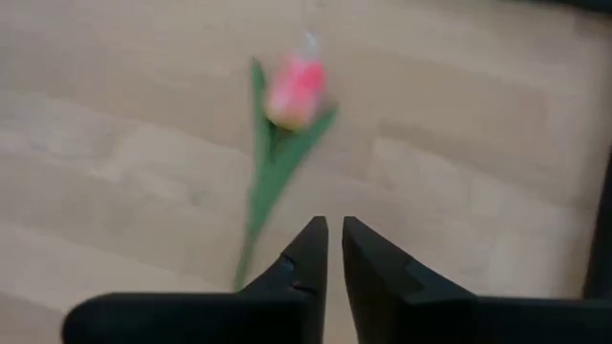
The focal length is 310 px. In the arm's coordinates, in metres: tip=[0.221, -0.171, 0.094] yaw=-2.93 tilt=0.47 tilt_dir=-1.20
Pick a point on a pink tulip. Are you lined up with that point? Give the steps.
Pink tulip: pixel (294, 91)
Spot straight below the gripper: (334, 217)
Error right in the picture ≈ -0.024 m
Error up in the picture ≈ 0.075 m
Picture right, in the arm's axes = (cos(yaw), sin(yaw)) = (cos(-2.93), sin(-2.93)) = (-0.978, -0.210)
Picture up, in the arm's axes = (-sin(yaw), cos(yaw)) = (0.210, -0.978)
Move = error right × picture right + error up × picture up = -0.024 × (-0.978, -0.210) + 0.075 × (0.210, -0.978) = (0.039, -0.068) m
Goal = tip + move = (0.221, -0.171) + (0.039, -0.068) = (0.260, -0.239) m
Distance to move = √(0.039² + (-0.068)²) = 0.078 m
Lined up (within 0.02 m)? 0.078 ≥ 0.02, so no
